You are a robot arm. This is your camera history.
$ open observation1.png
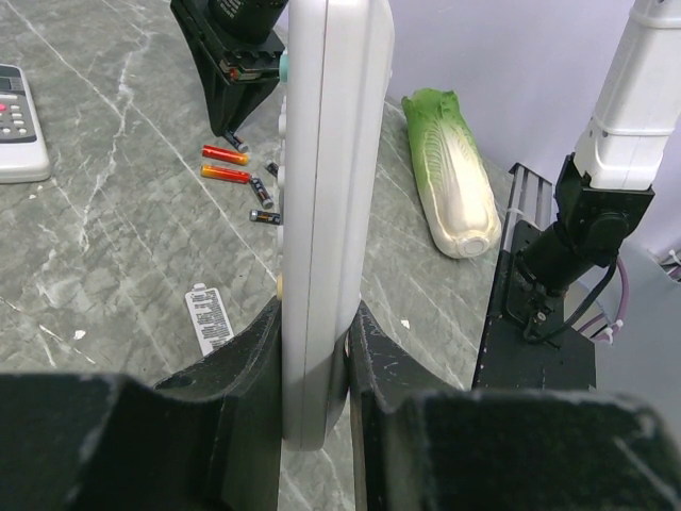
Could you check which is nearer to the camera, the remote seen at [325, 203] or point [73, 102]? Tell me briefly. It's the remote seen at [325, 203].
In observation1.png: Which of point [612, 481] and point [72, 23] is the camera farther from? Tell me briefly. Probably point [72, 23].
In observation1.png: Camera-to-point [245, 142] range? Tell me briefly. Estimated at 443 millimetres.
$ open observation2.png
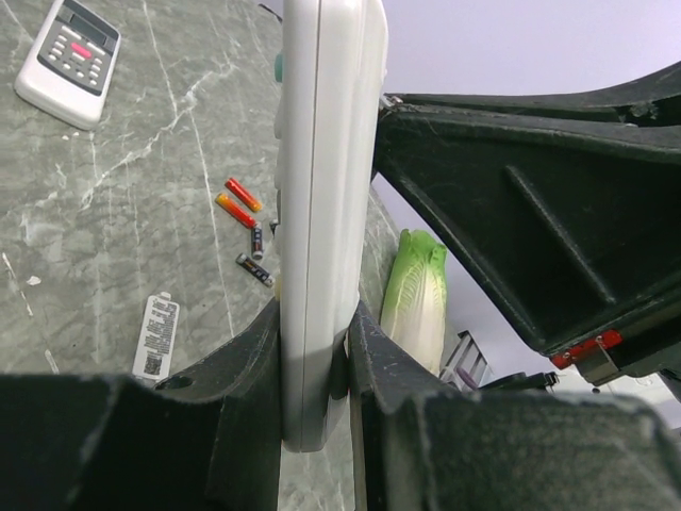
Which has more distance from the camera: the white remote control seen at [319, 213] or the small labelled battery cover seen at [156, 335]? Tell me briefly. My answer is the small labelled battery cover.
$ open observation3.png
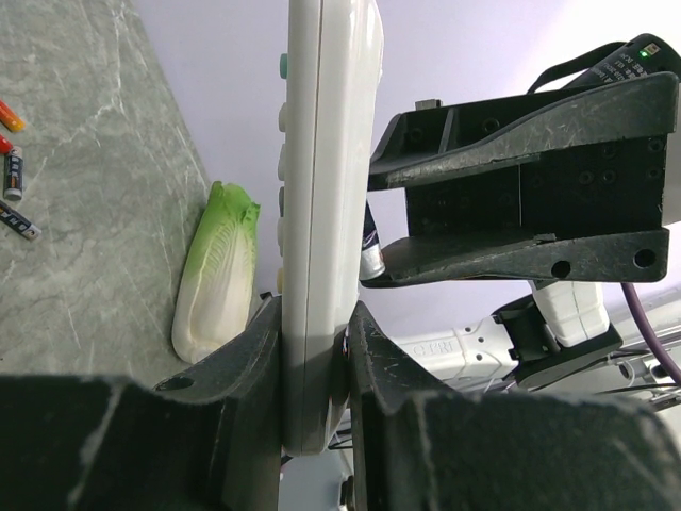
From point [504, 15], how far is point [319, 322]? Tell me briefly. About 710 millimetres.
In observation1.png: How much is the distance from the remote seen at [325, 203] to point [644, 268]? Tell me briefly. Just about 737 millimetres.
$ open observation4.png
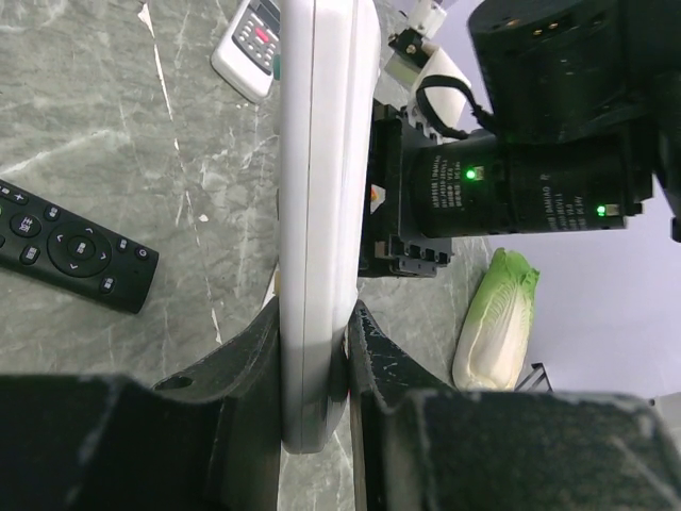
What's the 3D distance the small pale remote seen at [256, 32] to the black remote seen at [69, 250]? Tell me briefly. Estimated: 276 millimetres.
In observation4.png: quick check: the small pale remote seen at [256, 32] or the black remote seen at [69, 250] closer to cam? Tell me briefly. Closer: the black remote
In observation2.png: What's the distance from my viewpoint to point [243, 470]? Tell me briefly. Roughly 74 millimetres from the viewpoint.
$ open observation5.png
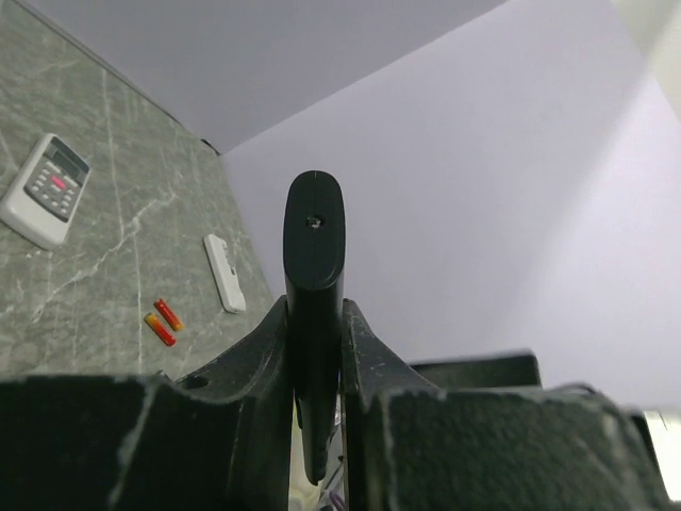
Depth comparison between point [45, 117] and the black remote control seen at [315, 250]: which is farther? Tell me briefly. Point [45, 117], by depth.
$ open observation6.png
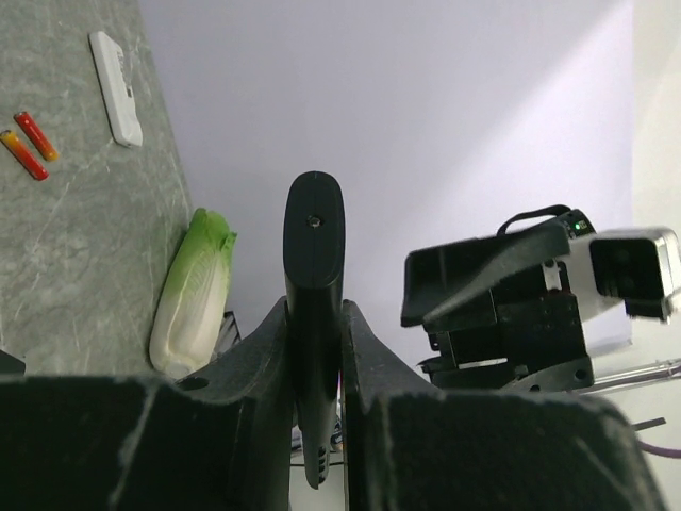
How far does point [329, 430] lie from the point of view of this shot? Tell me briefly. It's about 149 millimetres away.
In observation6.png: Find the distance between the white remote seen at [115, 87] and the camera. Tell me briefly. About 491 millimetres from the camera.
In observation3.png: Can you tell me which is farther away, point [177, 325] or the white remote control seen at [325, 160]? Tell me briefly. My answer is point [177, 325].
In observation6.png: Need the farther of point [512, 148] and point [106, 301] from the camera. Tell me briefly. I think point [512, 148].
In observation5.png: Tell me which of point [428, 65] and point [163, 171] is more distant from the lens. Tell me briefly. Probably point [428, 65].
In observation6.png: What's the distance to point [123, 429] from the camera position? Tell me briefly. Around 32 millimetres.
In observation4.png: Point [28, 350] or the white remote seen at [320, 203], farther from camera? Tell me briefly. The farther one is point [28, 350].
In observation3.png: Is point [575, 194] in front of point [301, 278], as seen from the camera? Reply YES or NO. NO
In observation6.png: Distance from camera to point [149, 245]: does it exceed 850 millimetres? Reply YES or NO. NO
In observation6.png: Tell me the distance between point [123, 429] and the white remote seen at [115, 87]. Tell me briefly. Roughly 565 millimetres.
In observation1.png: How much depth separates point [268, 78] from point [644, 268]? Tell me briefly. 260 millimetres behind.
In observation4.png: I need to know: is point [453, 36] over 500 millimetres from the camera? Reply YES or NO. YES
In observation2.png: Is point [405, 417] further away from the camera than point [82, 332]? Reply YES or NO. NO
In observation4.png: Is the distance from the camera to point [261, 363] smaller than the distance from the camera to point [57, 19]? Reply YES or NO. YES
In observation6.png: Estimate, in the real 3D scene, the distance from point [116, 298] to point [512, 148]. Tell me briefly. Around 706 millimetres.
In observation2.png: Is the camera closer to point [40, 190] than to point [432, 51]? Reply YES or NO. YES
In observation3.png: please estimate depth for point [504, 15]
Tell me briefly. Approximately 637 millimetres.
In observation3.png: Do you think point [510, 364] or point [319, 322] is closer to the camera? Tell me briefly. Point [319, 322] sits closer.
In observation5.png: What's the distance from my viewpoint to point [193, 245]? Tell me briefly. The camera is 630 millimetres from point [193, 245].
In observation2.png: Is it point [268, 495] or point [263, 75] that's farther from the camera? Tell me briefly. Point [263, 75] is farther.
